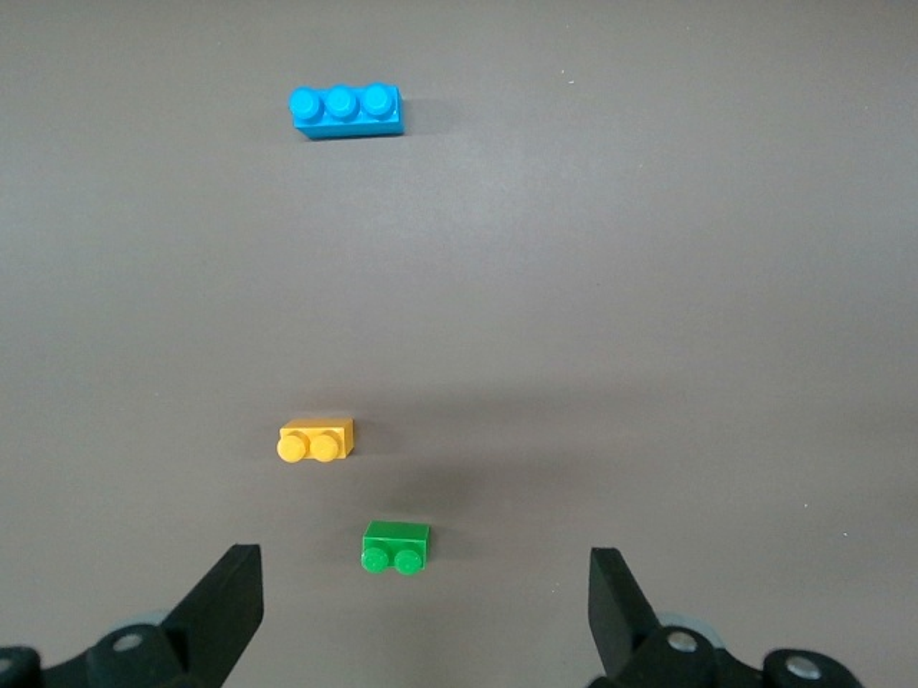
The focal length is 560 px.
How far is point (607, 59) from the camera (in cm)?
51.6
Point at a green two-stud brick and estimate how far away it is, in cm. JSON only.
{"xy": [395, 545], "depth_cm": 53.9}
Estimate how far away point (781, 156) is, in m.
0.52
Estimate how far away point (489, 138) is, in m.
0.53
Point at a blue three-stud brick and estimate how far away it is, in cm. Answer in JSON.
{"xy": [346, 109], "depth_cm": 47.8}
